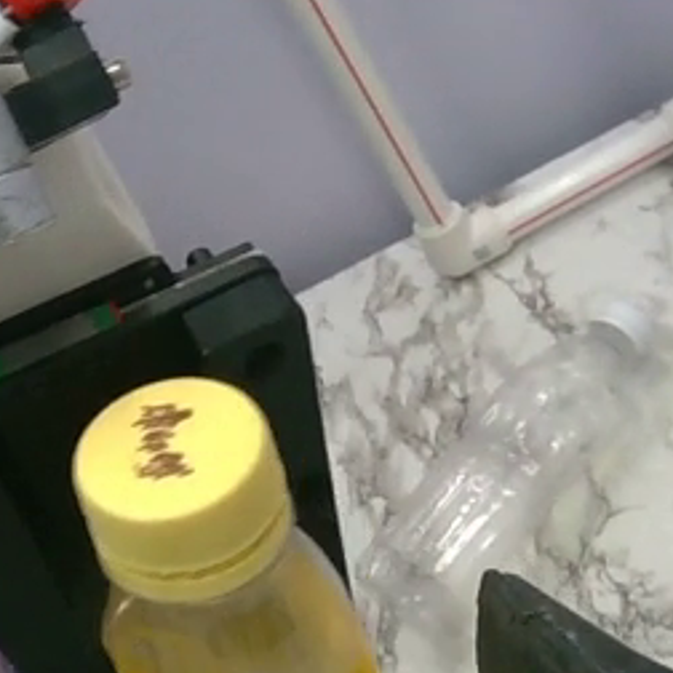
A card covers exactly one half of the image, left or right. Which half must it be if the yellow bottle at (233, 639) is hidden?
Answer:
left
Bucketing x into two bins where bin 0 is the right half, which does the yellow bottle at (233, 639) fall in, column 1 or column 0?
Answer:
column 1
